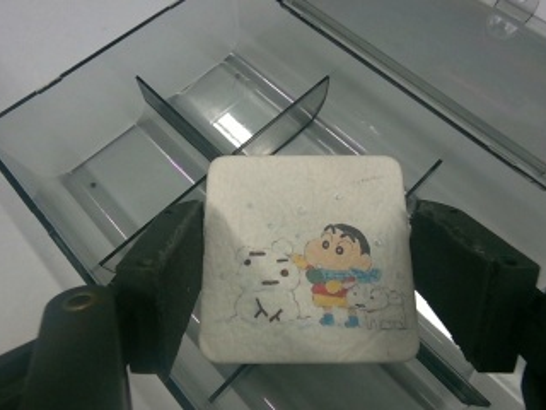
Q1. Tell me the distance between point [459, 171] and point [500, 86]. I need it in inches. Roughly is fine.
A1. Approximately 2in.

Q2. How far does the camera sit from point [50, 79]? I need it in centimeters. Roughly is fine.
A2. About 19cm.

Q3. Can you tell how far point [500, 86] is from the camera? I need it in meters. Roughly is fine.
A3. The camera is 0.19m from point [500, 86].

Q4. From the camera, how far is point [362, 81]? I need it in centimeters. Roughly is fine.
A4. 19cm or so.

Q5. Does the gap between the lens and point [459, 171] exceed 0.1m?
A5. yes

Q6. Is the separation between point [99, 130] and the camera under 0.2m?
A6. yes

